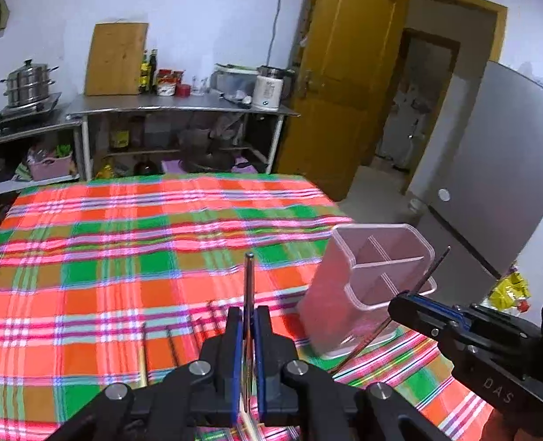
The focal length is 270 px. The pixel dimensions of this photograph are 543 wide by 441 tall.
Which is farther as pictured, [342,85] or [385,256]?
[342,85]

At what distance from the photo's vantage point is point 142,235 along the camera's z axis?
1.292ft

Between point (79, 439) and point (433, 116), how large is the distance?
3.245 metres

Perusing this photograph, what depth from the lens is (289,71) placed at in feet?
4.140

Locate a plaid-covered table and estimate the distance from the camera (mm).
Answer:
[119, 250], 355 mm

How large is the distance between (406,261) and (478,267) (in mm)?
910

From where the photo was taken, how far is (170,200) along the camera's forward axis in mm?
511

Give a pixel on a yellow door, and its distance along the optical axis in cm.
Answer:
[343, 100], 164.1 cm

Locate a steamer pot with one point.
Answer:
[29,82]

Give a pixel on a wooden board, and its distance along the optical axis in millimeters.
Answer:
[117,59], 1087 millimeters

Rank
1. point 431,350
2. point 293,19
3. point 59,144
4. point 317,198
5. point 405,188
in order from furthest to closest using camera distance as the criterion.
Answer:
point 405,188 → point 293,19 → point 59,144 → point 317,198 → point 431,350

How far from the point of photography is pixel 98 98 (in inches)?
42.30

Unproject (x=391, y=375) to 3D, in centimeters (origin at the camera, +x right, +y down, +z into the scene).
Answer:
(16.9, 20.4, 29.8)

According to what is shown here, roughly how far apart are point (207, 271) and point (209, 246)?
0.173ft

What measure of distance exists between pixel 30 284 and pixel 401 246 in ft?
1.727

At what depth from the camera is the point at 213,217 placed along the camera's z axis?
0.470 m

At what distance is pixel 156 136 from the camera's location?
4.598 ft

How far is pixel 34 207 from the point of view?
1.274 feet

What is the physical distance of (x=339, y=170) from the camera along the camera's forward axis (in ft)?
6.698

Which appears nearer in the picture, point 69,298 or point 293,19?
point 69,298

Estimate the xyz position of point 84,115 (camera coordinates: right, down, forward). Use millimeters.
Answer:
(-770, -469, 881)
